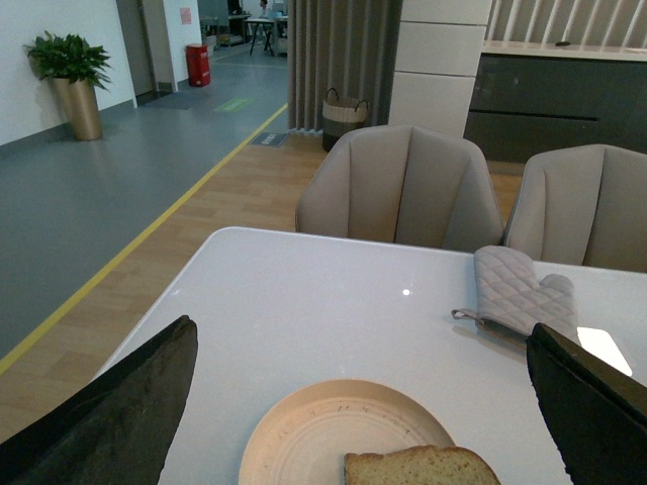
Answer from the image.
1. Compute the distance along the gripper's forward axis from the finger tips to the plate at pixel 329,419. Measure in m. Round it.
Approx. 0.22 metres.
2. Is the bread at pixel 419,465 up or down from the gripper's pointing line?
Move down.
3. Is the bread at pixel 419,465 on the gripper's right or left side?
Pretty sure it's right.
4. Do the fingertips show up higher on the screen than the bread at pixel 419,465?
Yes.
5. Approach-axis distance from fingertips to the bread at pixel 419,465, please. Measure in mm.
Approx. 150 millimetres.
